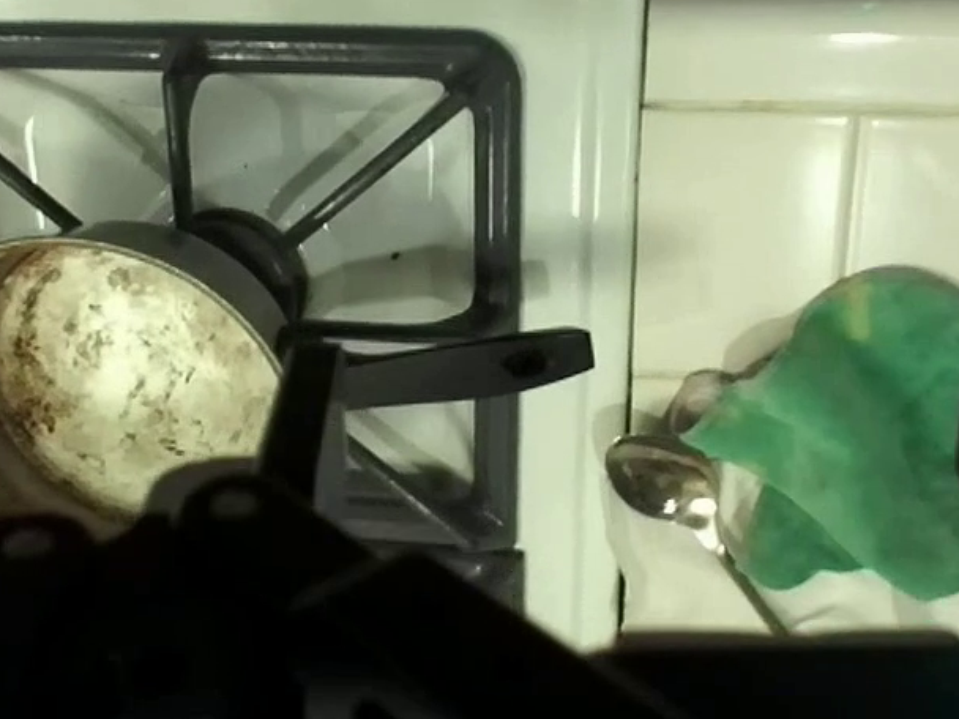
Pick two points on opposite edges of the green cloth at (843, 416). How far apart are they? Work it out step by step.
True size ≈ 11.6 cm
Edges: (841, 279), (847, 569)
Apparent size = √((847 − 841)² + (569 − 279)²) = 290 px
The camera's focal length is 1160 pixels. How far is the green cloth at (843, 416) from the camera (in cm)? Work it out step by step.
Distance = focal length × true size ÷ apparent size = 1160 × 11.6 ÷ 290 = 46.4 cm
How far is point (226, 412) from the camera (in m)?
0.511
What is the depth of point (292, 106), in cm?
49.5
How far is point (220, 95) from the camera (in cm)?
49.6
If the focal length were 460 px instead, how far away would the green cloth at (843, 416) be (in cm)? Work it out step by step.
Distance = focal length × true size ÷ apparent size = 460 × 11.6 ÷ 290 = 18.4 cm
